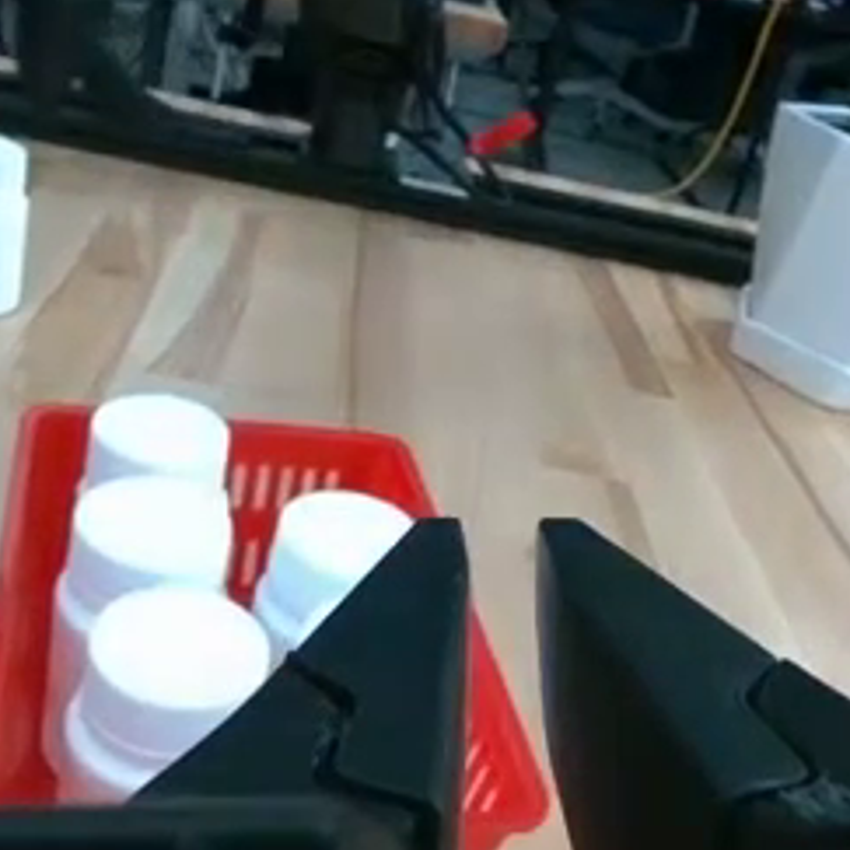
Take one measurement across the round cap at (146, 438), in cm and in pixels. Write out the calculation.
True span ≈ 3.5 cm
Edge pixels: (92, 438), (229, 438)
Apparent span = 229 - 92 = 137 px
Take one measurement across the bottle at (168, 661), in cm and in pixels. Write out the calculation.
True span ≈ 4.7 cm
Edge pixels: (59, 771), (230, 600)
Apparent span = √((230 - 59)² + (771 - 600)²) = 242 px
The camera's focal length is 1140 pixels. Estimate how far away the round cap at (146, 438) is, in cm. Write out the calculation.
Depth = focal length · true span / apparent span = 1140 · 3.5 / 137 = 29.1 cm
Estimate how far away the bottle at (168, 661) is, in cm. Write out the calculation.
Depth = focal length · true span / apparent span = 1140 · 4.7 / 242 = 22.1 cm
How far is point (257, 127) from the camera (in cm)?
79.2
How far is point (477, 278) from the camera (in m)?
0.679
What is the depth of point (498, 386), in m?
0.550
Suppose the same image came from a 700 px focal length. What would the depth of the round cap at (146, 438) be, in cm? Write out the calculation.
Depth = focal length · true span / apparent span = 700 · 3.5 / 137 = 17.9 cm
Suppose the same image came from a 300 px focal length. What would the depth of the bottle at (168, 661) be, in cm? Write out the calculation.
Depth = focal length · true span / apparent span = 300 · 4.7 / 242 = 5.8 cm
